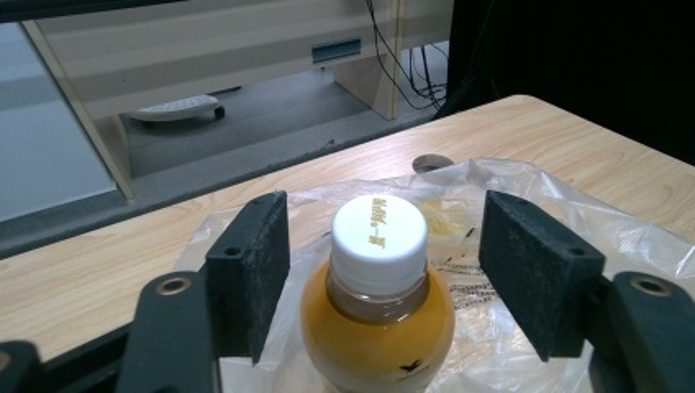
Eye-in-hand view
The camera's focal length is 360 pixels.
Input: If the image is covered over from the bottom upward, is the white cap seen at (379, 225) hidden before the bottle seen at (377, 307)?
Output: no
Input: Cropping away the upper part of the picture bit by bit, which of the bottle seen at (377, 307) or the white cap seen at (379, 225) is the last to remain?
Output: the bottle
